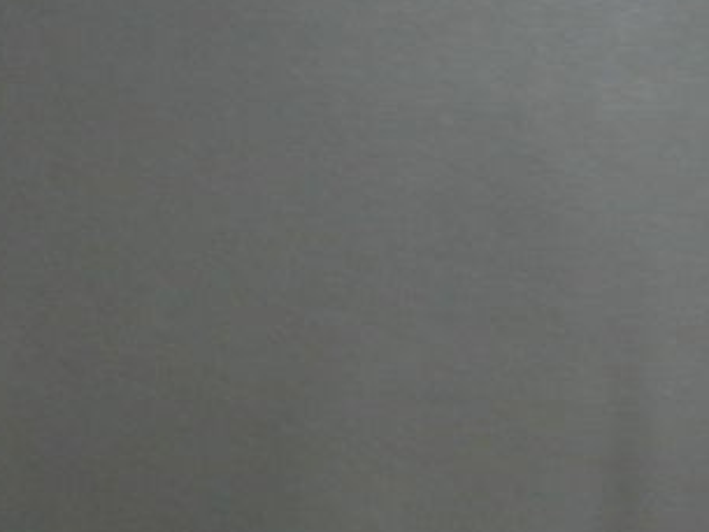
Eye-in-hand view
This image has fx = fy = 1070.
The camera's distance to pixel (152, 363) comes out to 28.6 centimeters.
The z-distance from the camera to pixel (628, 59) is 29.5 centimeters.
The estimated depth of pixel (605, 173) from the camera is 29.2 centimeters.
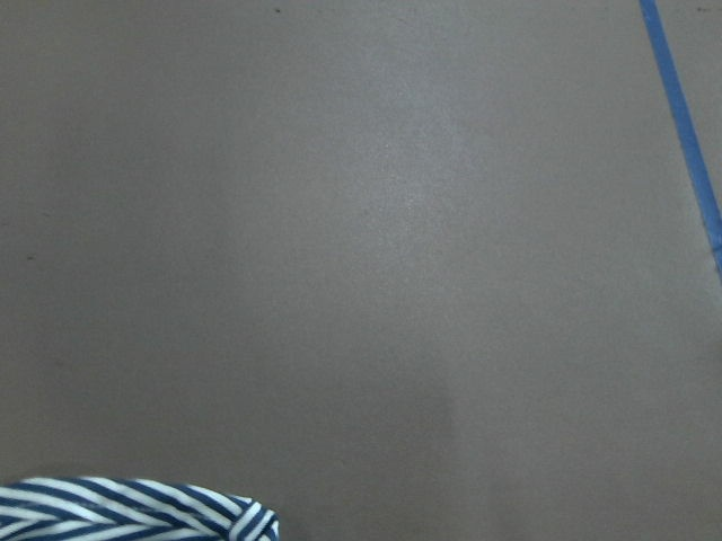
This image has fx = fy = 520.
The camera's distance to pixel (492, 481) comes out to 22.0 centimeters.
The z-distance from the camera to pixel (518, 115) is 27.8 centimeters.
The estimated depth of pixel (465, 176) from the camera is 26.5 centimeters.
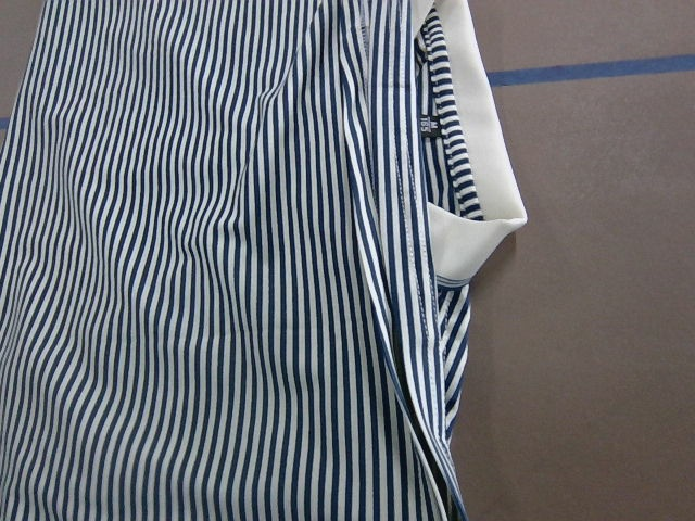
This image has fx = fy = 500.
The camera's distance to pixel (270, 415) comes out to 25.3 centimeters.
The z-distance from the camera to pixel (46, 103) is 36.4 centimeters.
The estimated depth of pixel (480, 38) from the camera is 30.2 centimeters.
